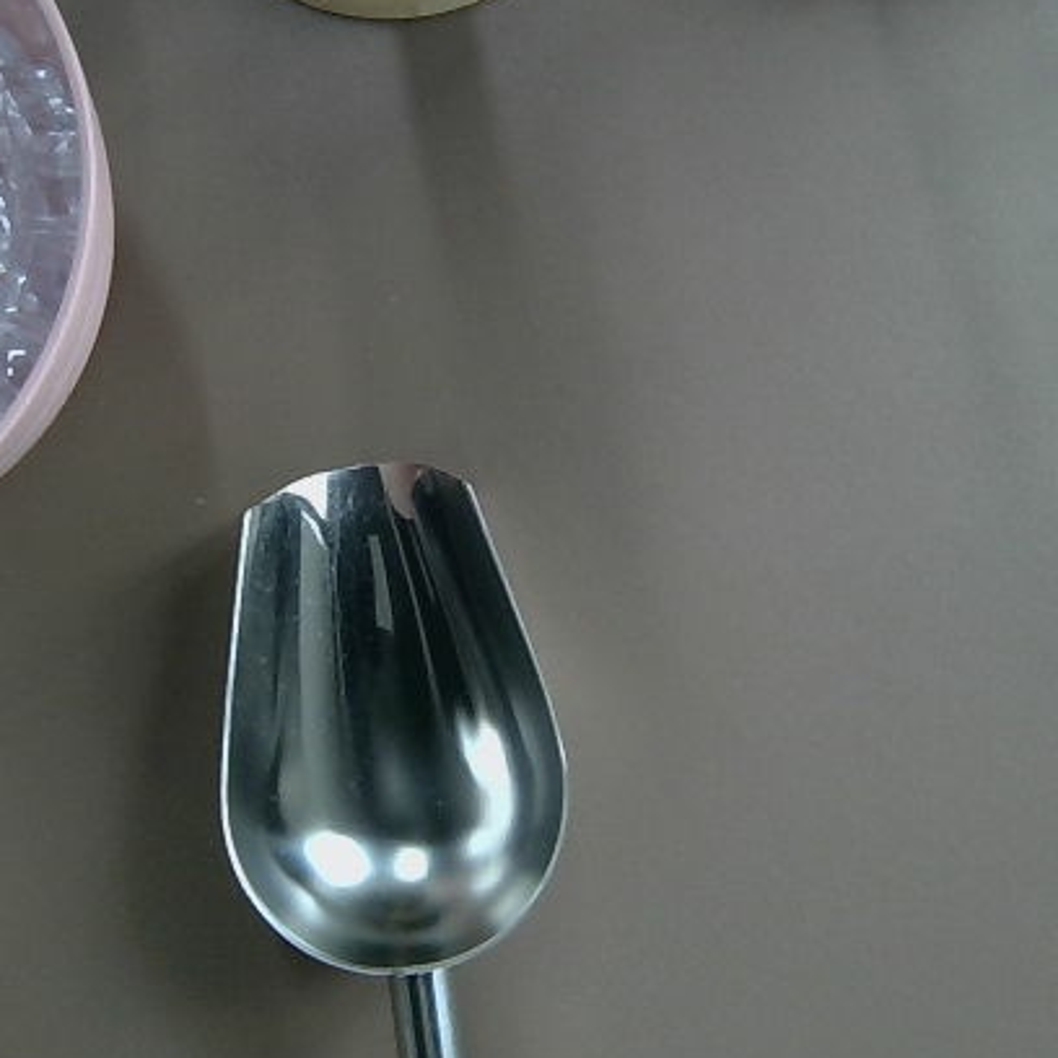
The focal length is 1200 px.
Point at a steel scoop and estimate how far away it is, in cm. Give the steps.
Position in the image: (395, 755)
Edge pixels: (392, 465), (392, 999)
Size in pixels = 999 - 465 = 534 px
Physical size ~ 15.3 cm
Distance from the camera = focal length * physical size / size in pixels = 1200 * 15.3 / 534 = 34.4 cm
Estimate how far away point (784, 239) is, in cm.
37.5
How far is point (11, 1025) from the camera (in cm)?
37.7
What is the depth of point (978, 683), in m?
0.363
